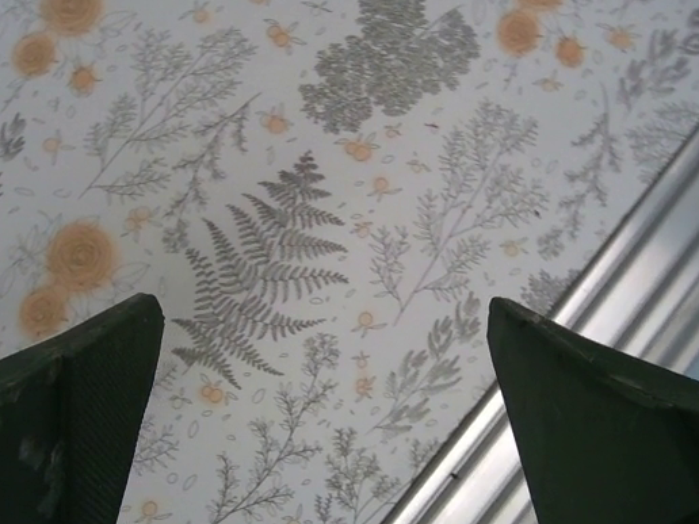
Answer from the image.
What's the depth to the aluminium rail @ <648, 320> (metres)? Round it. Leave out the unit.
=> 0.36
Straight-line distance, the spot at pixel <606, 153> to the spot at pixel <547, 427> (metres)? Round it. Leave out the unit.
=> 0.31
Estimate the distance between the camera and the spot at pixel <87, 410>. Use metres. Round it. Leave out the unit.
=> 0.10
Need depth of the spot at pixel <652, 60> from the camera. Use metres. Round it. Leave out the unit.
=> 0.38
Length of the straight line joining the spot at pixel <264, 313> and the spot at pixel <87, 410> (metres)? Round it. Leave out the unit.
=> 0.24
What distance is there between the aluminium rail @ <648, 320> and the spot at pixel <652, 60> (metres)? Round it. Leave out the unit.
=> 0.18
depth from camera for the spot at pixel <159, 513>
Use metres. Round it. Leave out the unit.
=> 0.33
